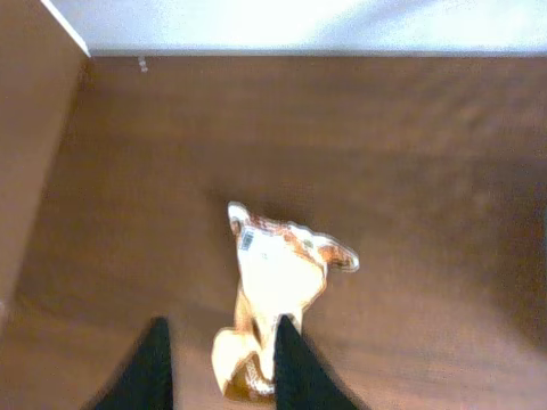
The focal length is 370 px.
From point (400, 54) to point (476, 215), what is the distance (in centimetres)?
23.8

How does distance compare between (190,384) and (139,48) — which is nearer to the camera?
(190,384)

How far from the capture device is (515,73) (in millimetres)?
490

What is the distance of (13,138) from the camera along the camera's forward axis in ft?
1.578

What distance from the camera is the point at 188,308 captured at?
1.488 feet

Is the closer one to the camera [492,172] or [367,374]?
[367,374]

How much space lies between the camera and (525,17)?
44.9 cm

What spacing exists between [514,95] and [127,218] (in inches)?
20.68

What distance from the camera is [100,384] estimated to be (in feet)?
1.442

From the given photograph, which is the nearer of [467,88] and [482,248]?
[482,248]

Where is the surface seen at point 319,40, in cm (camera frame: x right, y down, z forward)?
(6.4, -23.1, 52.5)

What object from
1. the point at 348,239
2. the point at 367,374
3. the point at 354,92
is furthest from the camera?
the point at 354,92

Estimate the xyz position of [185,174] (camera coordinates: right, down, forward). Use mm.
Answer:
(-124, -42, 508)

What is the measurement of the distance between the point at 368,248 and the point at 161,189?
0.932 ft

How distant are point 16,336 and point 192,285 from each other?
10.12 inches

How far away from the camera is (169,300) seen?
459 millimetres

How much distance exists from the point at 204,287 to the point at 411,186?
0.284 metres

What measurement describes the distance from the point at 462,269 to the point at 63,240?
51.5 cm

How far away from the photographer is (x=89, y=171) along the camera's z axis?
530mm

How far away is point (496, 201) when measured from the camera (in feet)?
1.468

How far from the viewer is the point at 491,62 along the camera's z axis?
1.636ft

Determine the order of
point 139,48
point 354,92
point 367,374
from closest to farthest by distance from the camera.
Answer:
point 367,374, point 354,92, point 139,48

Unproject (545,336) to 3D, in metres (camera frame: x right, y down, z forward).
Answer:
(0.279, 0.136, 0.403)
